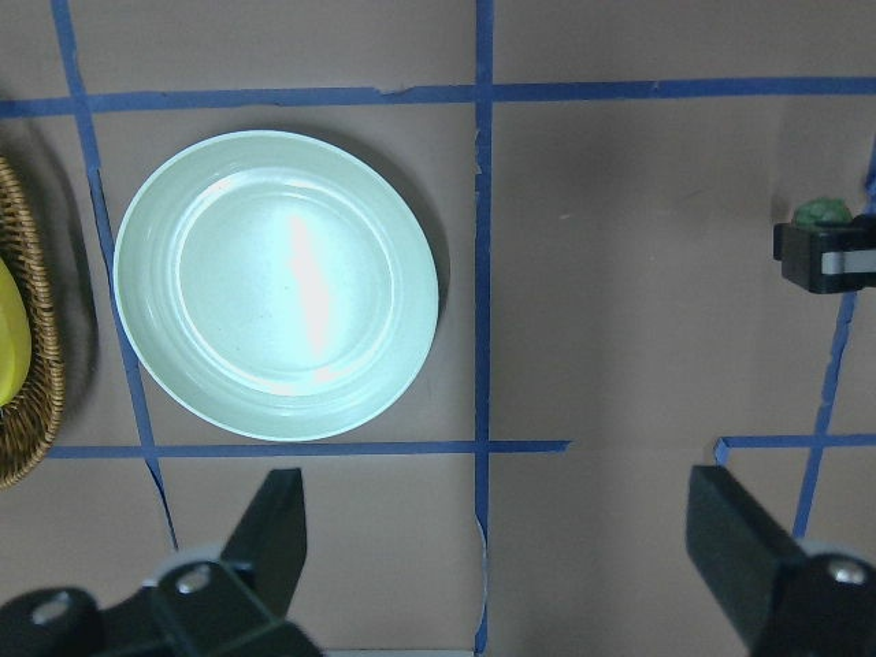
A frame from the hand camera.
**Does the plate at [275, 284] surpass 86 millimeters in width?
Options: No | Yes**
Yes

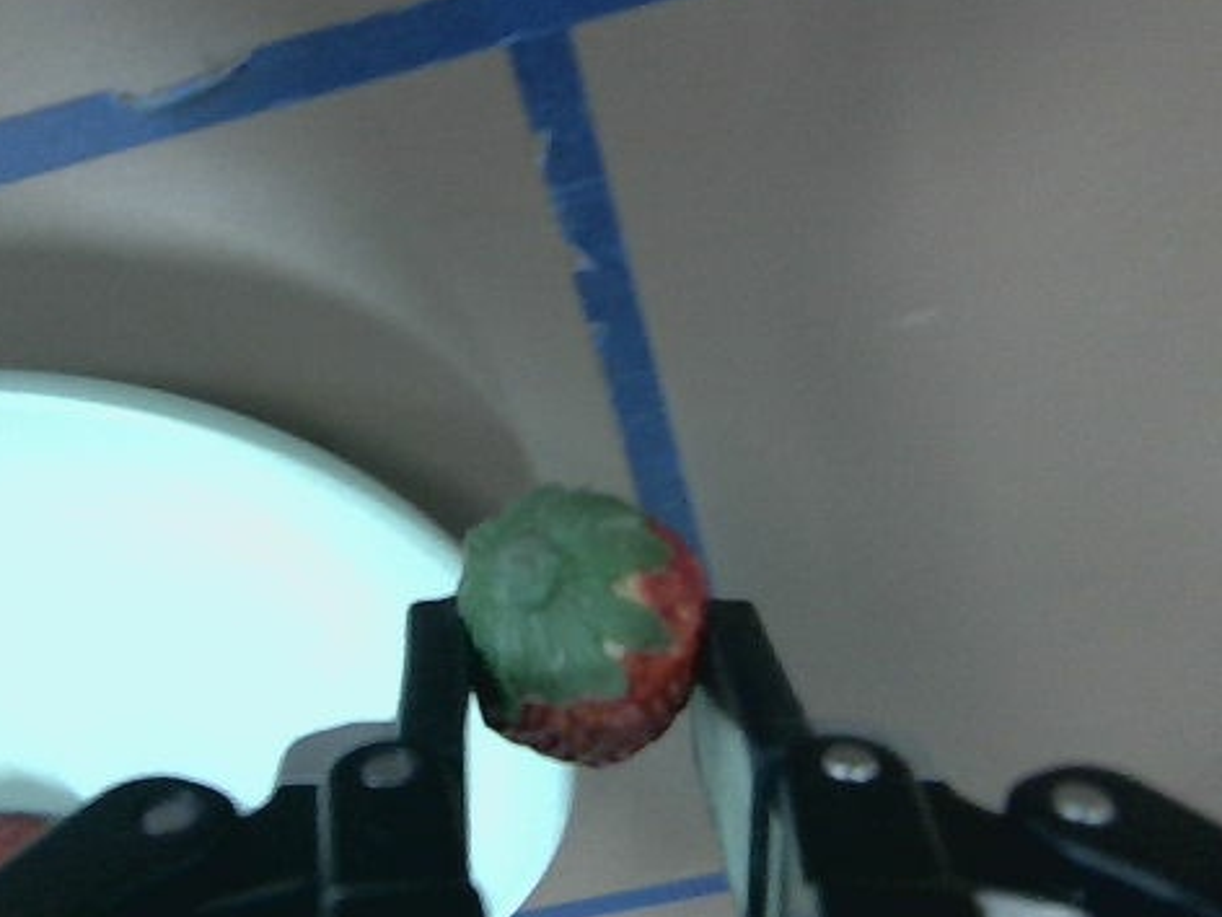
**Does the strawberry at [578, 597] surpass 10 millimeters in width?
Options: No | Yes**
Yes

